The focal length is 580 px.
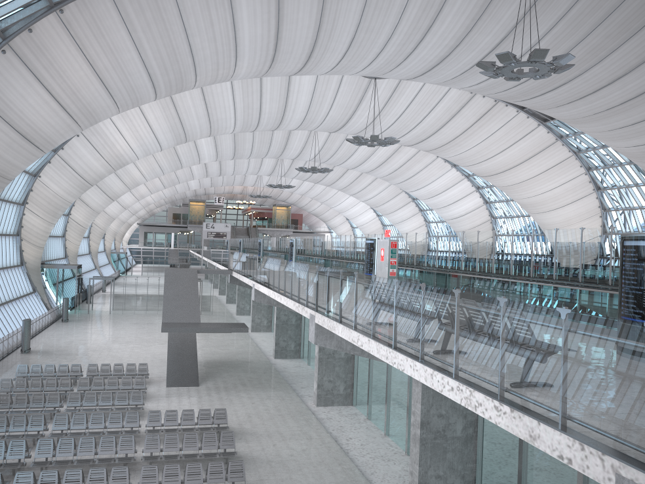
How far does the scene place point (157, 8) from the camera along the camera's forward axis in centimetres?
2394

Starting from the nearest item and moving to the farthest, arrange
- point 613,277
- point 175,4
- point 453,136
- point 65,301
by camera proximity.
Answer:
point 613,277 < point 175,4 < point 65,301 < point 453,136

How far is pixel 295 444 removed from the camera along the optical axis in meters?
18.9

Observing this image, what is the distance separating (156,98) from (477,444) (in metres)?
24.2

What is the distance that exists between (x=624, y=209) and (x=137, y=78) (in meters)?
42.1

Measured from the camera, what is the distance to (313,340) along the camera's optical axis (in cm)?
1357

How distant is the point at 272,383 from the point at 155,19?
1684cm

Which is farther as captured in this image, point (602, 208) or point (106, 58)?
point (602, 208)

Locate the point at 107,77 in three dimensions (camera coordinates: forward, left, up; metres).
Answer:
(26.06, 9.65, 7.38)

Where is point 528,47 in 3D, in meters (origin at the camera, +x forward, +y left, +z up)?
(30.69, -10.86, 10.24)

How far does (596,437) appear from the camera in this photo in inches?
181

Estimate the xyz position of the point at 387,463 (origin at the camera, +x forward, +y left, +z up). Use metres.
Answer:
(17.90, -1.98, -6.80)

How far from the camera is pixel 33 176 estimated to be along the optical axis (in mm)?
40571

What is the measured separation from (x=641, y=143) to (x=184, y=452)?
3413 centimetres

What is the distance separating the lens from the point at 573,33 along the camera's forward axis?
29.6 m

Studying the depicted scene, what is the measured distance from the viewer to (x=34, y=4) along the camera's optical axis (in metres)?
21.5

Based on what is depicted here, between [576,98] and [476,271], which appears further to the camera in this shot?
[576,98]

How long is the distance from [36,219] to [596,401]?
45131mm

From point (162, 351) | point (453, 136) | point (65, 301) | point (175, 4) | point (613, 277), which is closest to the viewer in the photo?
point (613, 277)

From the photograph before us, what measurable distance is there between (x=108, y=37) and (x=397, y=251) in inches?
606

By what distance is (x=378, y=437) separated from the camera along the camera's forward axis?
20.4m

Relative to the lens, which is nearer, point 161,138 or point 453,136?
point 161,138

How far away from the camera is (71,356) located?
31440 mm
